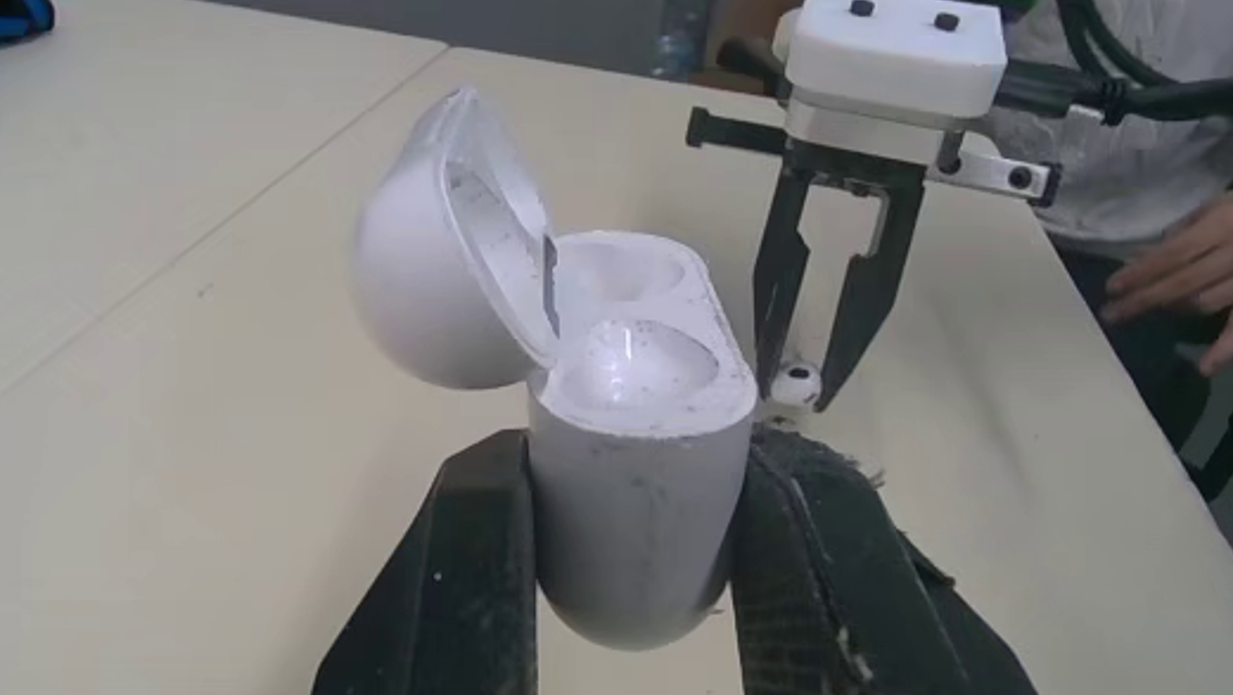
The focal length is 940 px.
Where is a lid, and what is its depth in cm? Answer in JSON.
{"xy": [451, 236], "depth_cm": 7.4}
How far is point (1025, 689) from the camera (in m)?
0.06
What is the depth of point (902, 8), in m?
0.23
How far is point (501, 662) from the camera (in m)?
0.06
